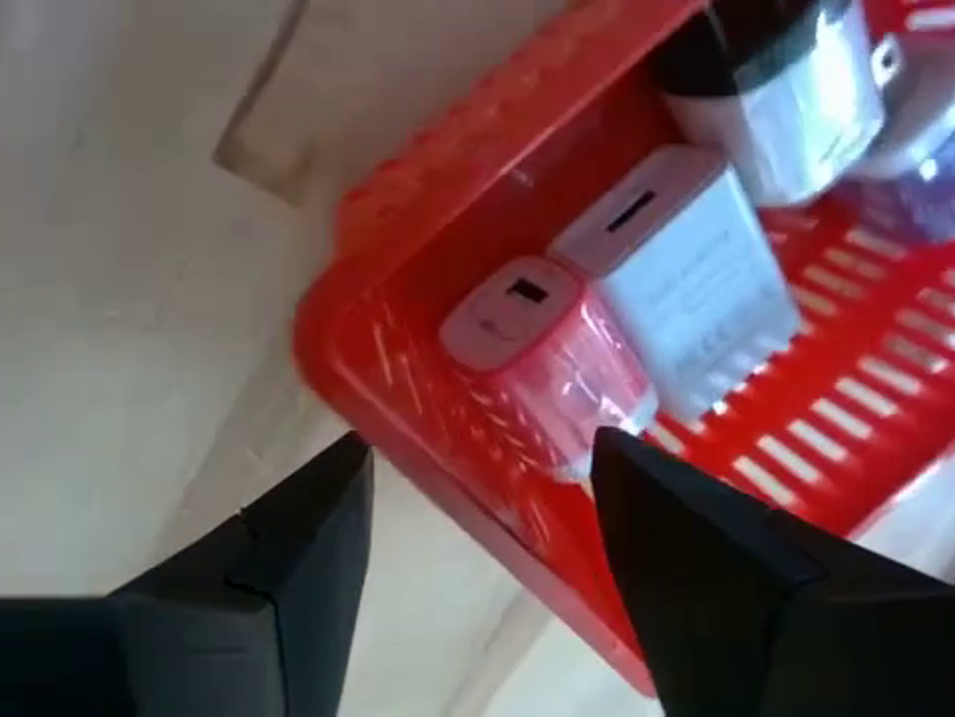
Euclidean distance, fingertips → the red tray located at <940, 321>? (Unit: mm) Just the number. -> 106
